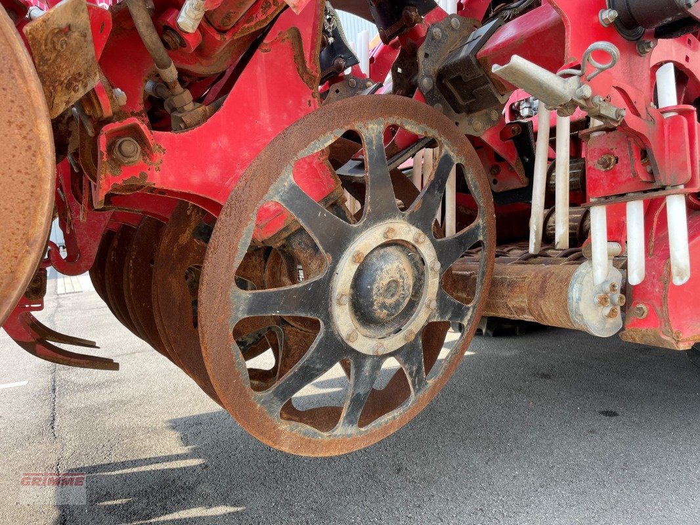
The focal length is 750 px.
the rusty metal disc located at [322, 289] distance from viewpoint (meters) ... 1.35
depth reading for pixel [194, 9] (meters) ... 1.20
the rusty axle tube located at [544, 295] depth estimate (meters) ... 1.58
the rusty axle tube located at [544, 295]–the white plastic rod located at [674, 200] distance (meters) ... 0.32
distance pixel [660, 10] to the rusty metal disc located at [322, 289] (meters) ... 0.81
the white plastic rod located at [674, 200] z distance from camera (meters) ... 1.51
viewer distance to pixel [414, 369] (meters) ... 1.49
